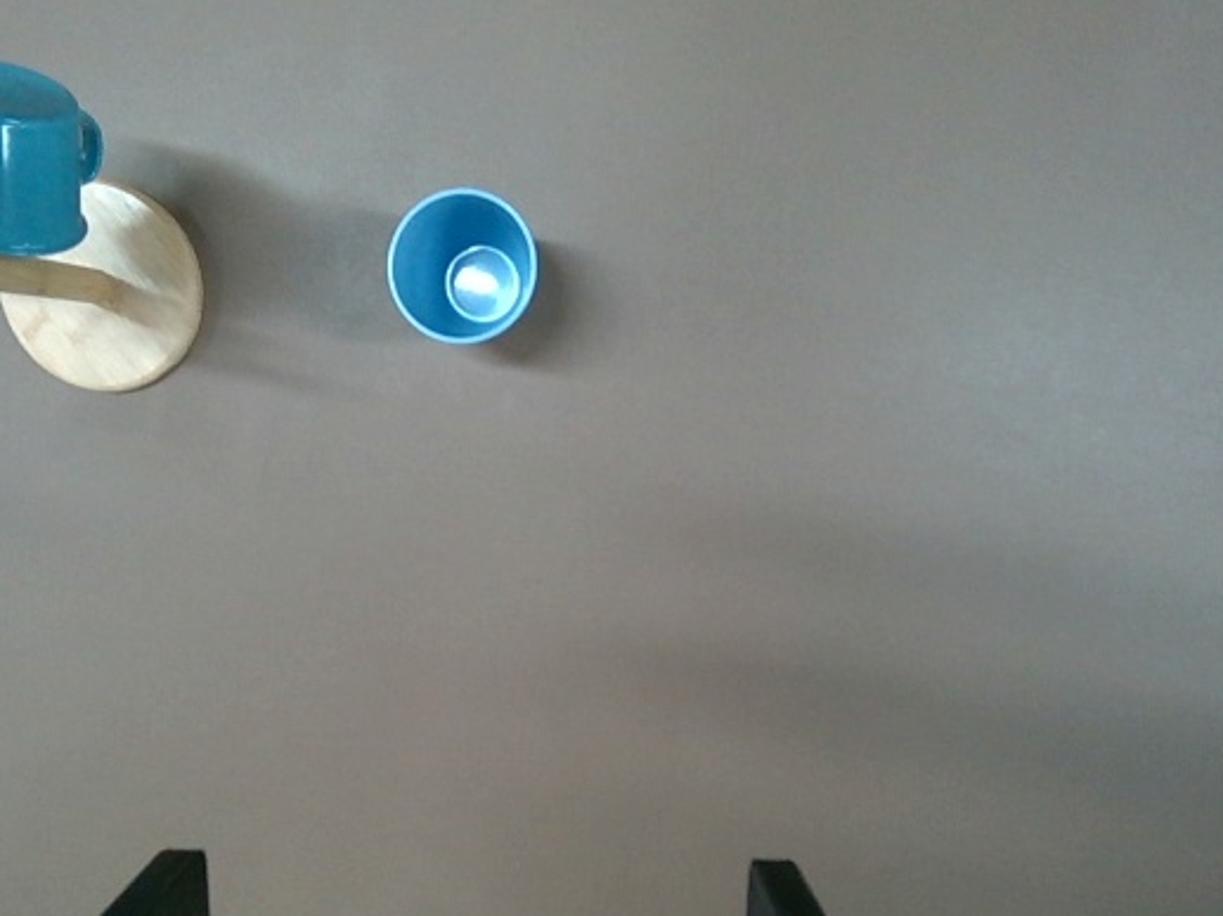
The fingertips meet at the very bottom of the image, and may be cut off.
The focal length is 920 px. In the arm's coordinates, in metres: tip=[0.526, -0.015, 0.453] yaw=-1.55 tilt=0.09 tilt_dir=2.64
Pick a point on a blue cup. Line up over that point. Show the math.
Blue cup: pixel (13, 145)
Spot straight below the gripper: (553, 542)
Error right in the image ≈ -0.249 m
Error up in the image ≈ 0.216 m
Image right, in the arm's axes = (cos(yaw), sin(yaw)) = (cos(-1.55), sin(-1.55)) = (0.021, -1.000)
Image up, in the arm's axes = (-sin(yaw), cos(yaw)) = (1.000, 0.021)
Move = error right · image right + error up · image up = -0.249 · (0.021, -1.000) + 0.216 · (1.000, 0.021) = (0.211, 0.254) m
Target = tip + move = (0.526, -0.015) + (0.211, 0.254) = (0.737, 0.239) m
Length of the move = √(0.211² + 0.254²) = 0.330 m
Already lined up (within 0.02 m)? 0.330 ≥ 0.02, so no
